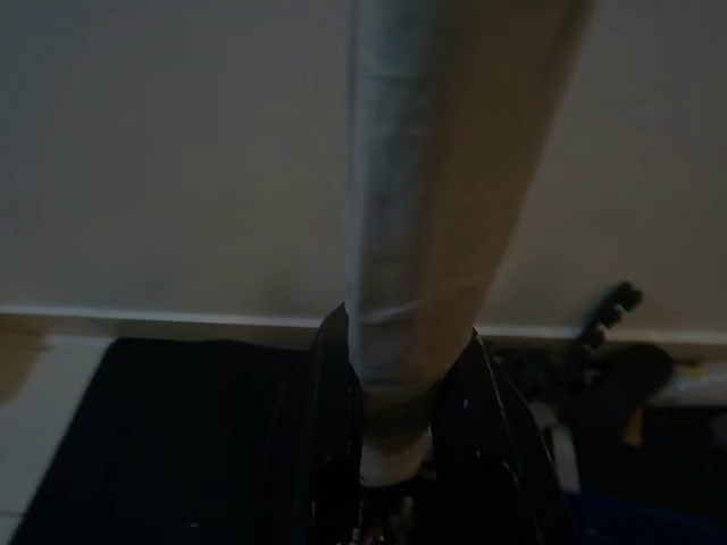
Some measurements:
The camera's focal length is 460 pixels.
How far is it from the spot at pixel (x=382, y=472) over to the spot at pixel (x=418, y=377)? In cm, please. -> about 3.6 centimetres
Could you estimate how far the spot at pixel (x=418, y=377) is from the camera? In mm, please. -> about 71 millimetres
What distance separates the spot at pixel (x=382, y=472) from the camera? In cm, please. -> about 9.6 centimetres
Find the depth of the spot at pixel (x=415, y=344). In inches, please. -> about 2.6 inches
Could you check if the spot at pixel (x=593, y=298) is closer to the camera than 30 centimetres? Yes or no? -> no
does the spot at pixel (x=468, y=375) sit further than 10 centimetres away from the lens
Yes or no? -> no
